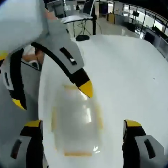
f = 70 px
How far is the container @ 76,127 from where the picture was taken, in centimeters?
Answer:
20.5
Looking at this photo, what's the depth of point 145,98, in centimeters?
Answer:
23.6
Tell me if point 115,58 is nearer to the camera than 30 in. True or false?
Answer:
true
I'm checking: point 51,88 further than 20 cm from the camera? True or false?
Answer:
true
